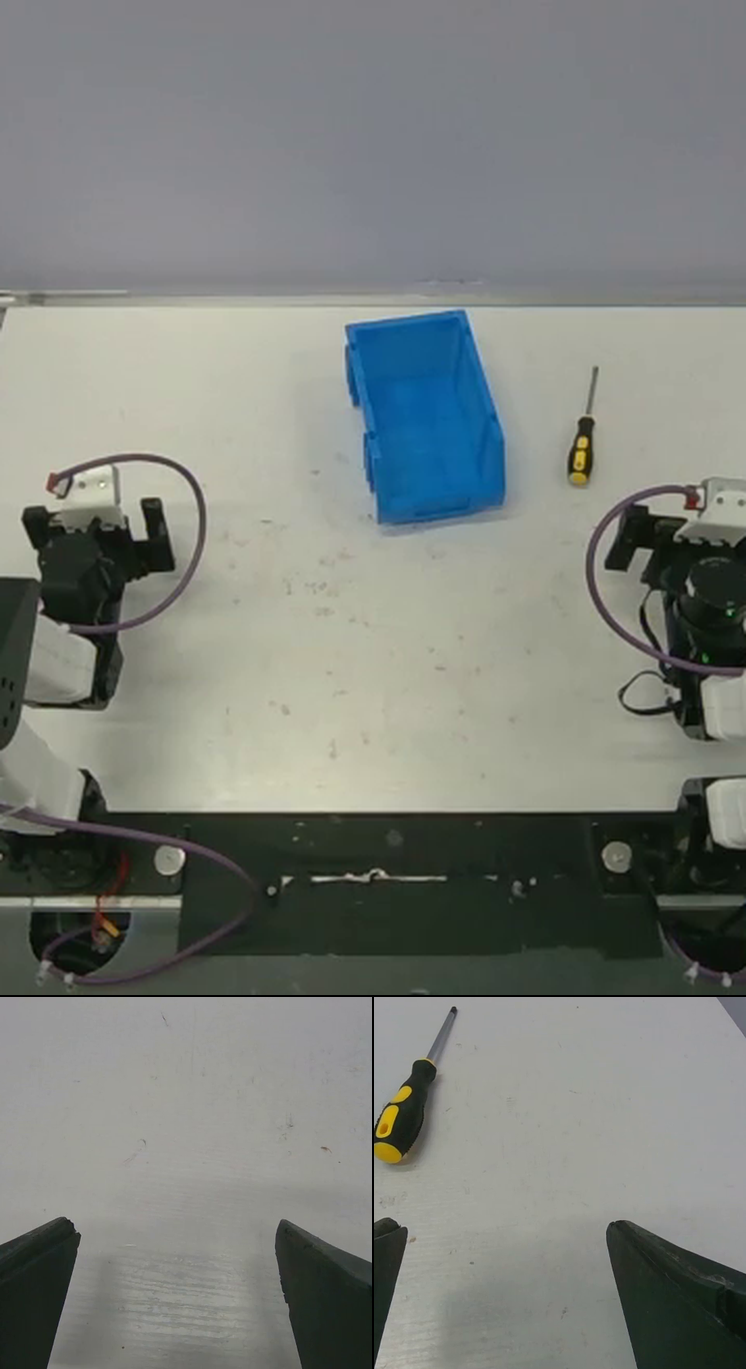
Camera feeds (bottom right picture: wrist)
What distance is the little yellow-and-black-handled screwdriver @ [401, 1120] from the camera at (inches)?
9.2 in
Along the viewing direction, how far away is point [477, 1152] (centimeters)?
26.0 cm
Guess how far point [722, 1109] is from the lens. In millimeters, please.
311 mm
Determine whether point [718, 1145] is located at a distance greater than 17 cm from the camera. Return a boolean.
True
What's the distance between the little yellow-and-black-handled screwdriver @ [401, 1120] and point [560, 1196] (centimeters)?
12.4 cm
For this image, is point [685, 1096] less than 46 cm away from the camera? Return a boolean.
True
